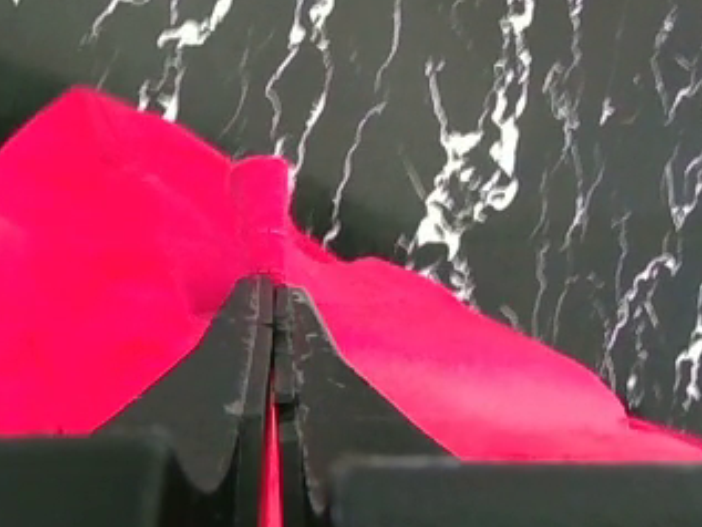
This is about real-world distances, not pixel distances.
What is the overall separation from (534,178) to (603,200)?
0.056 metres

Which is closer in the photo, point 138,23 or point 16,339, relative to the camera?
point 16,339

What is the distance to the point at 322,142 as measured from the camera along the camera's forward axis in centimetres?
42.0

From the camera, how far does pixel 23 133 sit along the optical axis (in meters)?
0.341

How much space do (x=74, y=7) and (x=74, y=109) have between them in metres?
0.045

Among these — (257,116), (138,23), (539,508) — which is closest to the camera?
(539,508)

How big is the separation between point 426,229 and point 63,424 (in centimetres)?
21.6

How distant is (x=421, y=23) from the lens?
0.453m

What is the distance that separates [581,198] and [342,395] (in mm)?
443

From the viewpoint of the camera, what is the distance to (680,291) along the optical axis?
1.846 ft

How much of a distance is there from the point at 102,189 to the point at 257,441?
0.927ft

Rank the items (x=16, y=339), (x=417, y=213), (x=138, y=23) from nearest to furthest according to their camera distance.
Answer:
(x=16, y=339) < (x=138, y=23) < (x=417, y=213)

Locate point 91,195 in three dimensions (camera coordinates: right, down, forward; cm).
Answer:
(-10.6, -2.8, 34.5)

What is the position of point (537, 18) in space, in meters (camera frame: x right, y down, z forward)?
(0.107, -0.142, 0.498)

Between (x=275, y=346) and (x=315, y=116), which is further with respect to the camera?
(x=315, y=116)

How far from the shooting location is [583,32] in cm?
51.8

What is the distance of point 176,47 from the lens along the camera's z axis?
1.241ft

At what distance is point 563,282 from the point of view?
507 millimetres

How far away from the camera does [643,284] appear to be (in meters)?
0.544

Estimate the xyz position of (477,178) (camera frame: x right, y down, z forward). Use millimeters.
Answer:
(68, -47, 473)

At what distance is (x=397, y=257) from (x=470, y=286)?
1.97 inches

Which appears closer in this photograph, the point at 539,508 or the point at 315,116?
the point at 539,508

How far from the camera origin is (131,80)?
367 millimetres
